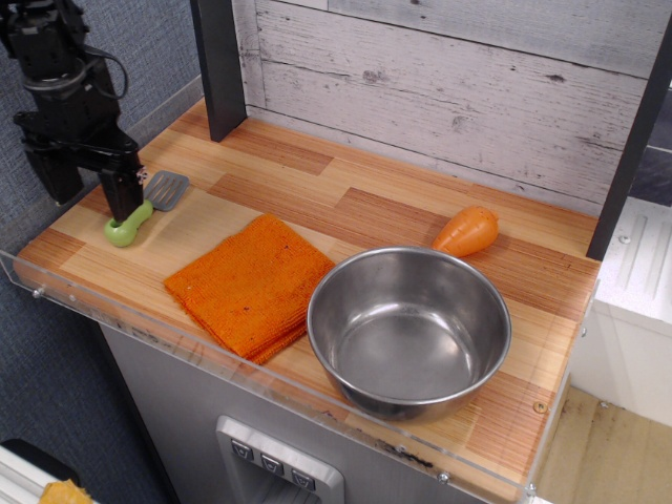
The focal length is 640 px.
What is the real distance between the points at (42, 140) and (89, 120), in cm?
5.0
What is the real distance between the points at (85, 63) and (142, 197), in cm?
10.2
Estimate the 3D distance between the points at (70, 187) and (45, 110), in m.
0.08
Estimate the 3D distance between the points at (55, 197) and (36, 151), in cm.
4.2
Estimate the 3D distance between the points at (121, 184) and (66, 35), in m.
0.10
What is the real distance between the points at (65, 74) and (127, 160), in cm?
6.5
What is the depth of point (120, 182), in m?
0.44
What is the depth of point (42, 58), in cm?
38.9
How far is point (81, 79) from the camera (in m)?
0.41
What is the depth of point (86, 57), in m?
0.42
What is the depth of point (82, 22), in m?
0.41
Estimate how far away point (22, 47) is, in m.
0.38
